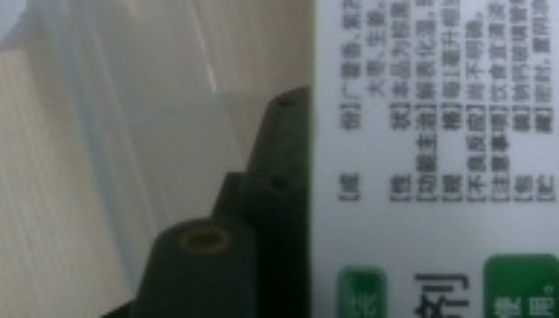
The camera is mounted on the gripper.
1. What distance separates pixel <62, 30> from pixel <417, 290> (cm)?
That's roughly 17.4 cm.
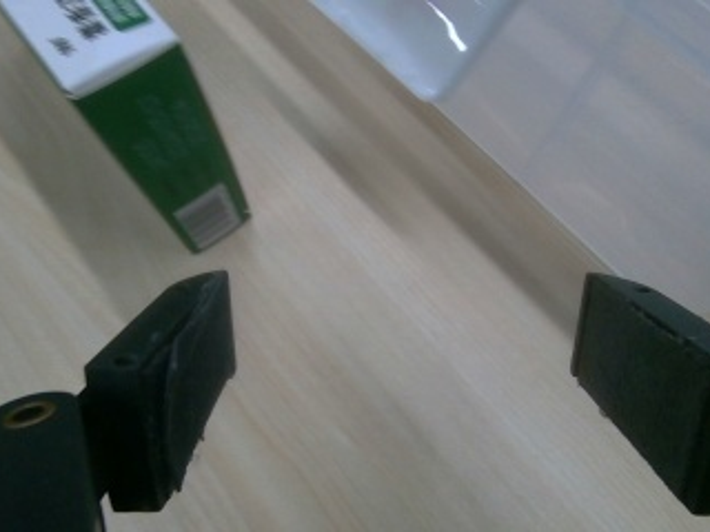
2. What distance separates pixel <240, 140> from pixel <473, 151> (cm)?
That's roughly 10.1 cm.
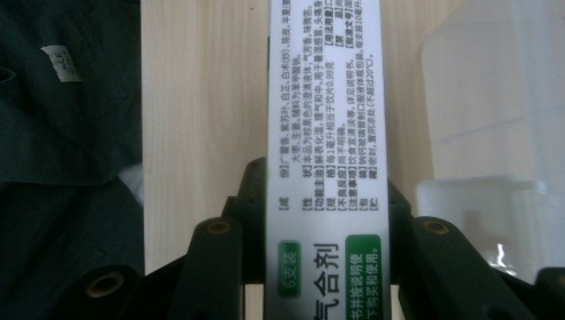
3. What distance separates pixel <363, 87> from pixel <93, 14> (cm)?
That's roughly 33.0 cm.
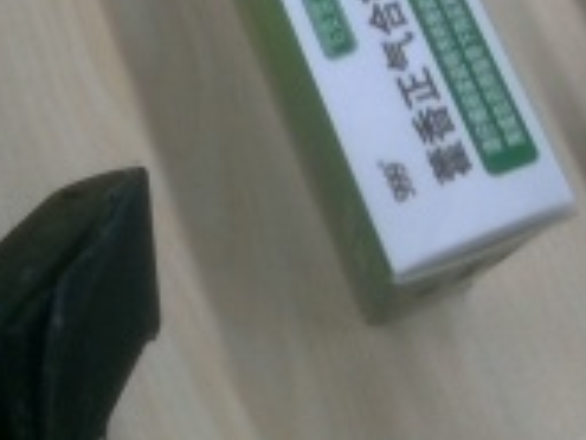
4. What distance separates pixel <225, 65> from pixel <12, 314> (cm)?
That's roughly 14.2 cm.
